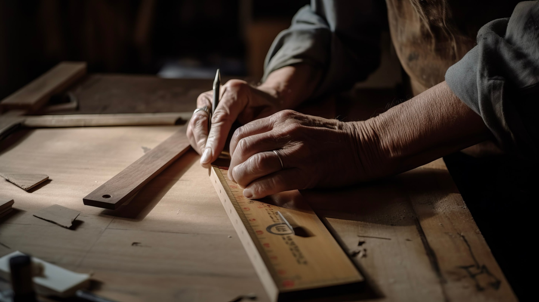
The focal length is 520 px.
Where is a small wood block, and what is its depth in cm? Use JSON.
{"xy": [138, 173], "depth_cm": 68.3}
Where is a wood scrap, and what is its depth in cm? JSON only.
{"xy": [106, 120], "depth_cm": 89.5}
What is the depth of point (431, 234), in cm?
57.2
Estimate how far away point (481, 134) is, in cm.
65.1
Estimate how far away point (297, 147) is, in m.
0.649
